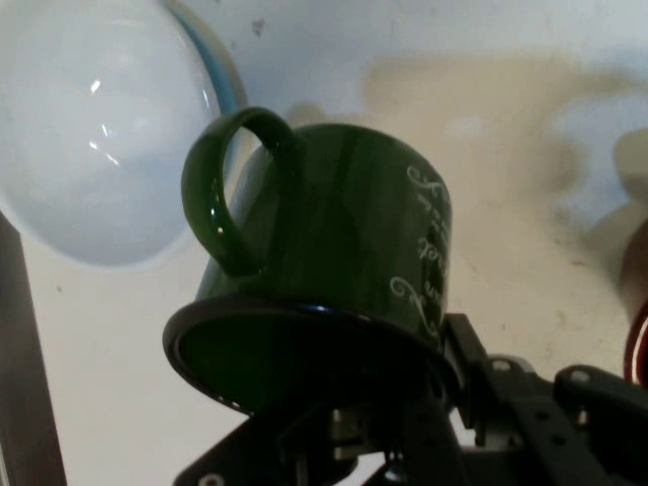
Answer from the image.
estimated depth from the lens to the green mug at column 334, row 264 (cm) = 13.6
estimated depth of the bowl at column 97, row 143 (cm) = 35.8
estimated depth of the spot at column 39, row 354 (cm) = 46.1
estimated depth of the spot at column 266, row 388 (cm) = 19.2
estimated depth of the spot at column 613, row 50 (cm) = 26.9
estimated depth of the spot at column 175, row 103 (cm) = 33.5
